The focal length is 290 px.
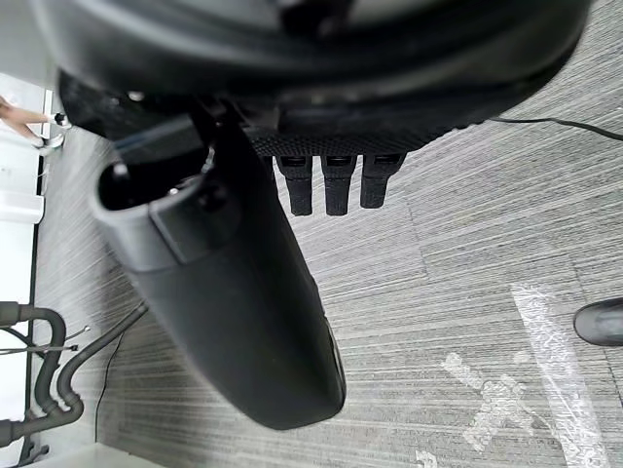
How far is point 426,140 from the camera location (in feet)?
0.267

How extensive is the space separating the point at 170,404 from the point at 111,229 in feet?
4.770

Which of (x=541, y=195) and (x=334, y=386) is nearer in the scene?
(x=334, y=386)

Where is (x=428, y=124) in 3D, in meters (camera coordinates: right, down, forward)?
(0.023, -0.024, 0.061)

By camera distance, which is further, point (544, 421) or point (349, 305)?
point (349, 305)

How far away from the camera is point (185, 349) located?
0.062m

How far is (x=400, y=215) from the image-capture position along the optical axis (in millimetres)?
672

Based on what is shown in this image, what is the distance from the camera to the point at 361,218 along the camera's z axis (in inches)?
28.94

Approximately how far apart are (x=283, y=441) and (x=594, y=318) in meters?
0.785

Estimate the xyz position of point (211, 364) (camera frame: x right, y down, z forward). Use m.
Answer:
(-0.022, 0.026, 0.062)

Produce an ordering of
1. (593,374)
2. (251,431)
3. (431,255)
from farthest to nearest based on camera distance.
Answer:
(251,431), (431,255), (593,374)

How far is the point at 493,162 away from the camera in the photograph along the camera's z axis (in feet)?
1.857

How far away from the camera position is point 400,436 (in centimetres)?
63.4

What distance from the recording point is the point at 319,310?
0.248 ft

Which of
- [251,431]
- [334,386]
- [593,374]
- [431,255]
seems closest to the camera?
[334,386]

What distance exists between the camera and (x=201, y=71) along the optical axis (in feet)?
0.144

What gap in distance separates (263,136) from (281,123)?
20 millimetres

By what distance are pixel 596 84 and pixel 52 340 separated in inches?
61.55

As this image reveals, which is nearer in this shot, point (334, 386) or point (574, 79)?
point (334, 386)

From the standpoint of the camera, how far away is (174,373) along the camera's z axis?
1203 mm

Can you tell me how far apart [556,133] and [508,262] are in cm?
23.9

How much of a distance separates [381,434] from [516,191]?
0.583 meters

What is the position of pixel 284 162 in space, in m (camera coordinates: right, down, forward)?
(-0.013, -0.031, 0.120)
